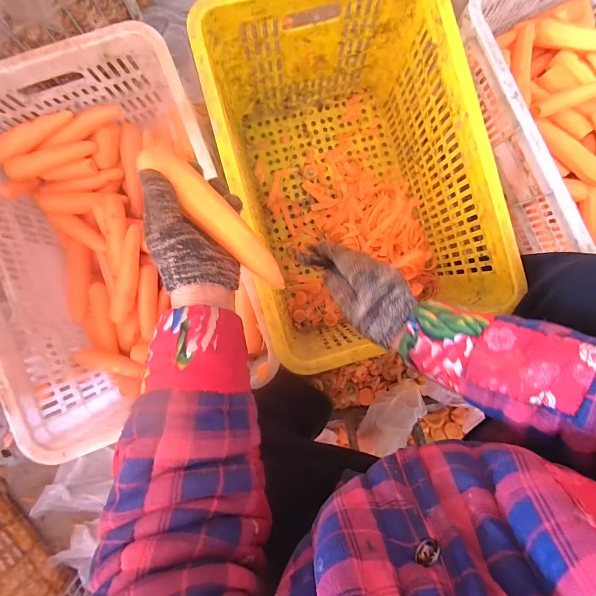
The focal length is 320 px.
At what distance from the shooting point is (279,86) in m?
0.623

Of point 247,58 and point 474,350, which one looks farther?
point 247,58

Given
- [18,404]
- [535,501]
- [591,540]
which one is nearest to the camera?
[591,540]

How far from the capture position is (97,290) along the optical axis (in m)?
0.606

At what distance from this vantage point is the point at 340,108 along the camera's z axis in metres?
0.709

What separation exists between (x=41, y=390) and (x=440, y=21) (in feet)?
2.559

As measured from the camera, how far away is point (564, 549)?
0.484ft

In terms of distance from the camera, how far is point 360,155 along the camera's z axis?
70.9 centimetres

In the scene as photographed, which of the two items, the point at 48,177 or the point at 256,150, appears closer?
the point at 48,177

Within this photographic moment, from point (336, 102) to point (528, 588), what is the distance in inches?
31.61

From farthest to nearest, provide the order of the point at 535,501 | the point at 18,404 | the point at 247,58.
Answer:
the point at 247,58 → the point at 18,404 → the point at 535,501

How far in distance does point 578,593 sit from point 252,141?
77.9 cm

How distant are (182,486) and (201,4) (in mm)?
570

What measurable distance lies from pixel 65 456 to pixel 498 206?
67.5cm

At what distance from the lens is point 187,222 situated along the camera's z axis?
0.968 feet

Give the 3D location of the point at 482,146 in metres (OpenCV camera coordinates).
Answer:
(0.260, -0.213, 0.430)

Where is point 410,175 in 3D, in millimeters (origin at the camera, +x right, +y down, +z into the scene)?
(245, -267, 672)

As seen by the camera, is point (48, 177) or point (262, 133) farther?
point (262, 133)

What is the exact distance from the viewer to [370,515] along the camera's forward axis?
0.208m

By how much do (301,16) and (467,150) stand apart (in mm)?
545

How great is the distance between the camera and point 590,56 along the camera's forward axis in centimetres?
52.7

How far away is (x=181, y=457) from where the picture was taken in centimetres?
24.3

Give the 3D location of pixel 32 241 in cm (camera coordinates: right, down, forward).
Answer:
(-45.6, -10.1, 58.0)
